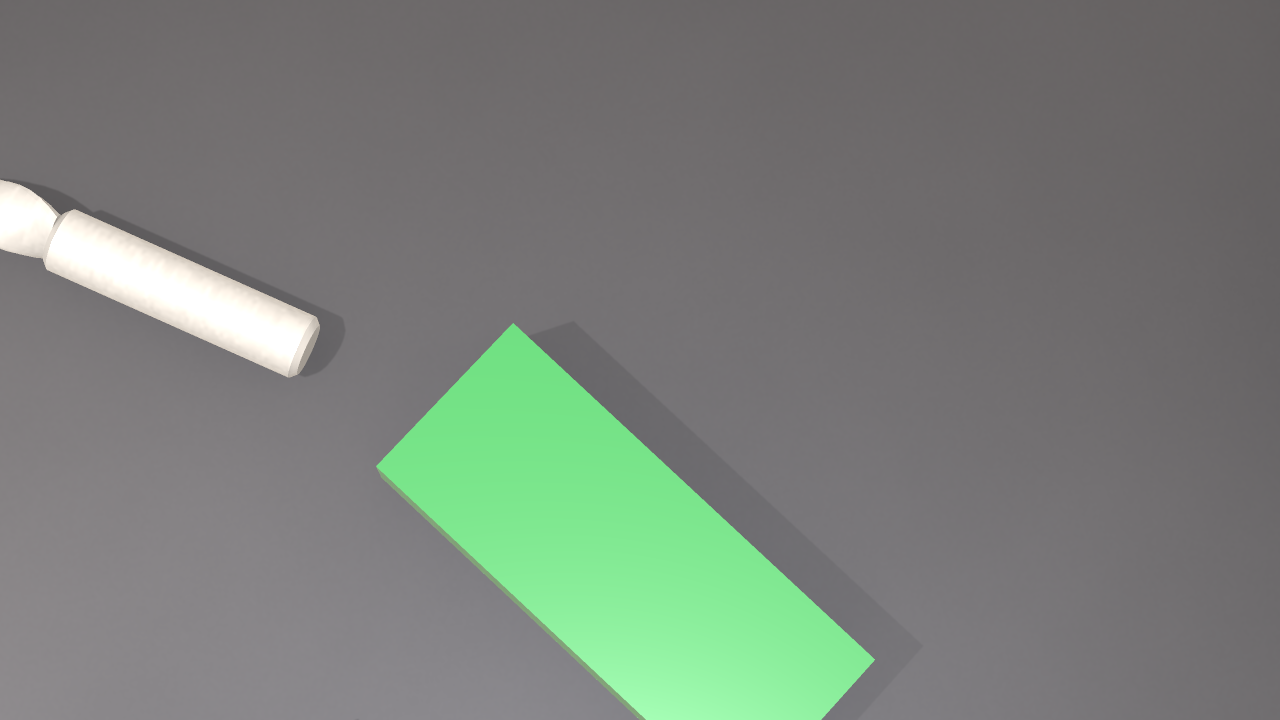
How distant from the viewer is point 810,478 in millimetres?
325

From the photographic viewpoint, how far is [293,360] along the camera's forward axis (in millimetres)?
314

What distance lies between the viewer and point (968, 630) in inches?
12.72

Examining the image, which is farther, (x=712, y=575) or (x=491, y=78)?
(x=491, y=78)

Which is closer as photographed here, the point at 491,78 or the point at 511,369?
the point at 511,369

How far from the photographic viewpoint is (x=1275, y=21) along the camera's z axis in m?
0.34

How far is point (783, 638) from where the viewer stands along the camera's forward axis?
0.30 m

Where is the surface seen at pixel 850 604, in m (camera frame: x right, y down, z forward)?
(0.029, 0.034, 0.323)

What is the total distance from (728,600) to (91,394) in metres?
0.09

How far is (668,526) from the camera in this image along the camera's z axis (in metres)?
0.31

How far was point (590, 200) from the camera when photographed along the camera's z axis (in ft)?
1.08

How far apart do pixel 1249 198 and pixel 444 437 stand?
0.12 metres

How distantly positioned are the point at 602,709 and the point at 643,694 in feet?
0.06

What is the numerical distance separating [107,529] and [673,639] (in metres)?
0.08

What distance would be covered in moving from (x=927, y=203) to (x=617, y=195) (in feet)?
0.14

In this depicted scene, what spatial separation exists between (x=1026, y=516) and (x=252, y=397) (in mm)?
108

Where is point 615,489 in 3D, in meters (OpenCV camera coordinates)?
(-0.003, 0.017, 0.307)

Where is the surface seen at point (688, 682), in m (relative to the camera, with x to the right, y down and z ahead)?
(0.006, 0.042, 0.304)

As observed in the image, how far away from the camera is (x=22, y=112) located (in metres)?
0.33

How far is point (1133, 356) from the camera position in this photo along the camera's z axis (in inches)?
12.99
